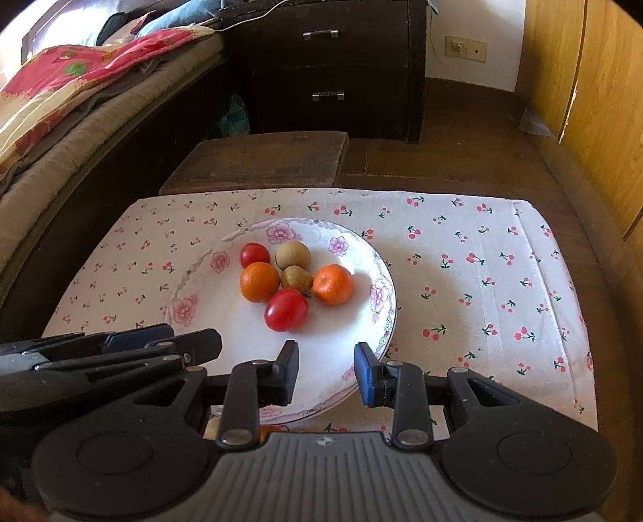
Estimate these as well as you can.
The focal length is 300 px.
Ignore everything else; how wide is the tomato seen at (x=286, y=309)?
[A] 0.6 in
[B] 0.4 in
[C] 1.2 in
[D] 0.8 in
[C] 1.2 in
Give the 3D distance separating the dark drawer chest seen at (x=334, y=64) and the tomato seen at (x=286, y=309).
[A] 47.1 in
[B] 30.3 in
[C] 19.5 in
[B] 30.3 in
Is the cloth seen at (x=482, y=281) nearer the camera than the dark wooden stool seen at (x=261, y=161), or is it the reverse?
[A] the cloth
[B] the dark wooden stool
[A] the cloth
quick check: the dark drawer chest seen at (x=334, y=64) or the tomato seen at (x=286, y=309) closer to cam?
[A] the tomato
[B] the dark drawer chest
[A] the tomato
